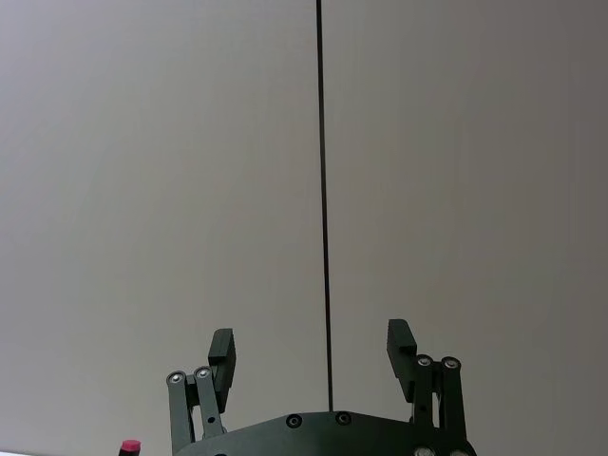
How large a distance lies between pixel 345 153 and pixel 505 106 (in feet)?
0.421

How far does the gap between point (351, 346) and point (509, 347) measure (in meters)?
0.139

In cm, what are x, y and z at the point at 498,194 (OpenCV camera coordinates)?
(15.9, -2.8, 30.2)

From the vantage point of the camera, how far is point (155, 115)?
349 millimetres

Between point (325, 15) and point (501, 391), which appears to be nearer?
point (325, 15)

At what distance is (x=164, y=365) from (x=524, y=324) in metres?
0.365

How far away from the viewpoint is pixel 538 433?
1.117ft

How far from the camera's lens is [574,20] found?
264 mm

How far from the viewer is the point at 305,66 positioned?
312mm

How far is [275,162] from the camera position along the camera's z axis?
336 millimetres

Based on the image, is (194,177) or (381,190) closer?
(381,190)

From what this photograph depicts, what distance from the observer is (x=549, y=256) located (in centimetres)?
30.4

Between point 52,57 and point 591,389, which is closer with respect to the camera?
point 591,389

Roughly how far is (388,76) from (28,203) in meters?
0.392

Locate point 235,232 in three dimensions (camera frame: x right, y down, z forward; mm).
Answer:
(-64, 4, 360)

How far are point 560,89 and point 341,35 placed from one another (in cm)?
17.0

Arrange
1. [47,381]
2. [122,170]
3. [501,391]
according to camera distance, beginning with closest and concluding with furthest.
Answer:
[501,391] < [122,170] < [47,381]

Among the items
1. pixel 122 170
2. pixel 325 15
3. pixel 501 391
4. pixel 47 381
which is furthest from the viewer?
pixel 47 381

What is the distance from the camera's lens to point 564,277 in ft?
1.001

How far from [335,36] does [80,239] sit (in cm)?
32.9

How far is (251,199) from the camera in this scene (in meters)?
0.349

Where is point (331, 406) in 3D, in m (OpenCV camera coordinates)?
(0.030, 0.183, 0.382)

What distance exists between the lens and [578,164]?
28.4 cm
